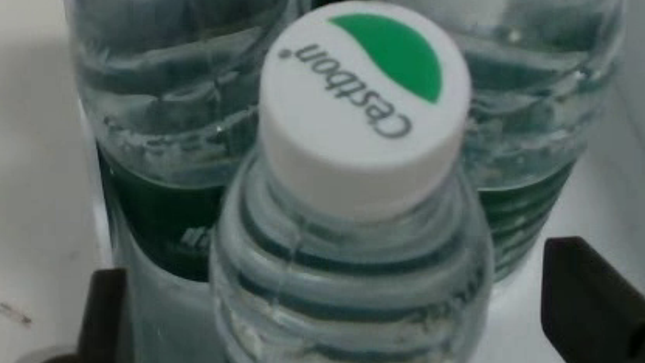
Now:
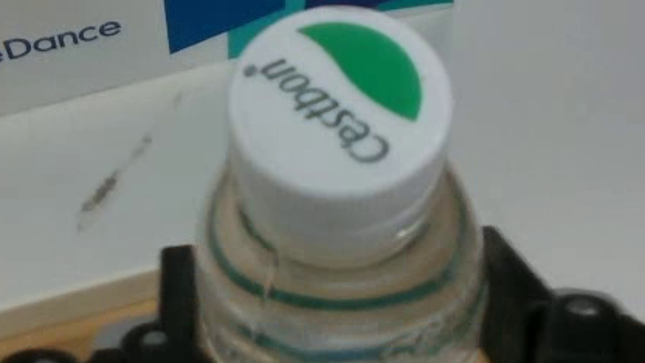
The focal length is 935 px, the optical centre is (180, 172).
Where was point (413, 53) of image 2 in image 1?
moved
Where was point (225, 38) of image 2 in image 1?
out of view
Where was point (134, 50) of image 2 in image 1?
out of view
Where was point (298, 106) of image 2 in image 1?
moved
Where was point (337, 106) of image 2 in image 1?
moved
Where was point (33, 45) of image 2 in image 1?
out of view
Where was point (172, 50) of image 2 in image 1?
out of view
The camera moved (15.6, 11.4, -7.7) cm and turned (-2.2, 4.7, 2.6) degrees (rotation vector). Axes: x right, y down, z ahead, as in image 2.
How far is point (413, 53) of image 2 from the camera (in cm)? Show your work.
Same point in image 1: it moved, so can't triangulate
Depth: about 14.4 cm
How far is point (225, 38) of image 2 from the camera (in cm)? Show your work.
Same point in image 1: out of view, so can't triangulate
Depth: about 37.7 cm
